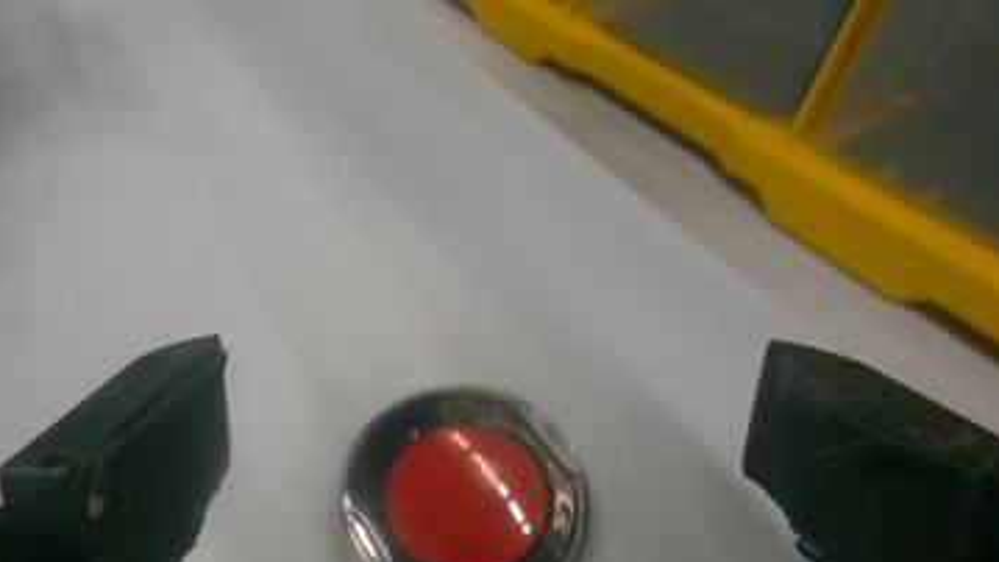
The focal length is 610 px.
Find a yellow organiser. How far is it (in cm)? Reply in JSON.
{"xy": [841, 95], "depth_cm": 19.5}
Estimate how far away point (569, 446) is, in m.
0.158
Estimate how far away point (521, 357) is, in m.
0.187
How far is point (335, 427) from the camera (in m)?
0.173
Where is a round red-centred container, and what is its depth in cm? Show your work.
Pixel: (463, 482)
Edges: (362, 555), (571, 450)
Size in the image = sqrt((571 - 362)^2 + (555 - 450)^2) = 234 px
True size: about 5.9 cm
Distance from the camera = focal length * true size / size in the image = 610 * 5.9 / 234 = 15.4 cm
